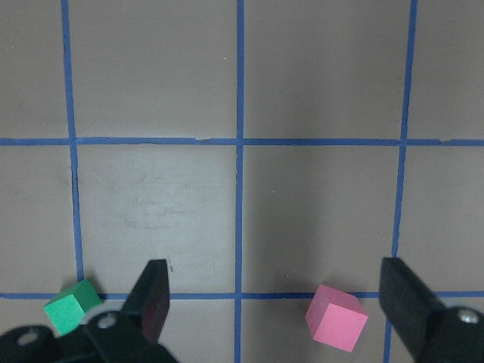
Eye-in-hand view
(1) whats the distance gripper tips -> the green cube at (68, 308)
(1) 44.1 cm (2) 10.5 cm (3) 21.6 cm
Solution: 1
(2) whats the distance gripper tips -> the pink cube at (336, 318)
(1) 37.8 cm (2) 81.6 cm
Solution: 1
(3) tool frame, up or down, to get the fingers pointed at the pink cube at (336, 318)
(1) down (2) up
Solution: 1
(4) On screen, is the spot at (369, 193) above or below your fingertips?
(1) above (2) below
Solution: 1
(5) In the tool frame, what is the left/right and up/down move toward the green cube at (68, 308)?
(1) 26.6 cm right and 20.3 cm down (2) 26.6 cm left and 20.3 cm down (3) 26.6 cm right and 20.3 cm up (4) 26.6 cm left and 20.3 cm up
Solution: 2
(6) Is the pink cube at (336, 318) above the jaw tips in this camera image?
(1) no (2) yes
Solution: 1
